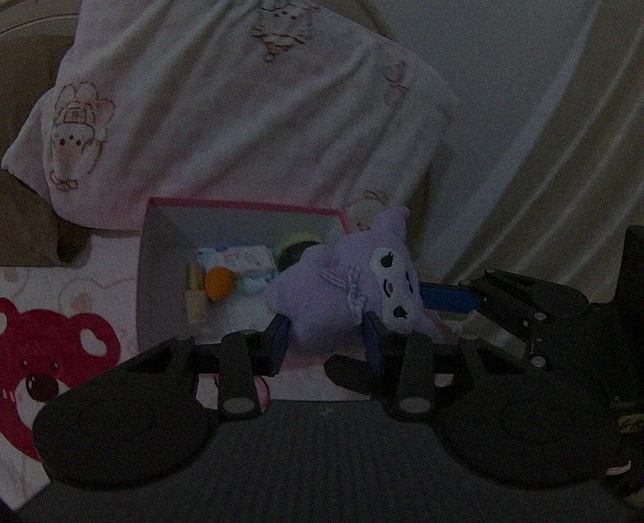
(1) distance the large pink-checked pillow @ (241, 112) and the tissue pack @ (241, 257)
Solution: About 19.6 centimetres.
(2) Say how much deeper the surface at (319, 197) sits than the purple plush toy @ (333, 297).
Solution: About 30.3 centimetres.
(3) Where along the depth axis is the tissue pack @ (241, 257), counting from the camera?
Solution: About 41.0 centimetres.
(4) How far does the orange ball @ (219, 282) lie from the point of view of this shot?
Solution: About 35.5 centimetres.
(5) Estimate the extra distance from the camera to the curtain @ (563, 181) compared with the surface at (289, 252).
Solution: About 9.3 centimetres.
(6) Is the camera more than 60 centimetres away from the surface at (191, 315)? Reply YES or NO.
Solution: NO.
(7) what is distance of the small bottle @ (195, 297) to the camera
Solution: About 34.8 centimetres.
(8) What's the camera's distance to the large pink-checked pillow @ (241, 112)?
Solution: About 34.4 centimetres.
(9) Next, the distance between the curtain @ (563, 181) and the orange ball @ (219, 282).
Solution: About 72.9 centimetres.
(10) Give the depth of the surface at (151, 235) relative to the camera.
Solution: About 36.8 centimetres.
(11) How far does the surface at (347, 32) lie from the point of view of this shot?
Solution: About 33.6 centimetres.
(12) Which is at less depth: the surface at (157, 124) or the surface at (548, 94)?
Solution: The surface at (157, 124).
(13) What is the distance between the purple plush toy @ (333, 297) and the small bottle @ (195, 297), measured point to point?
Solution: About 26.2 centimetres.
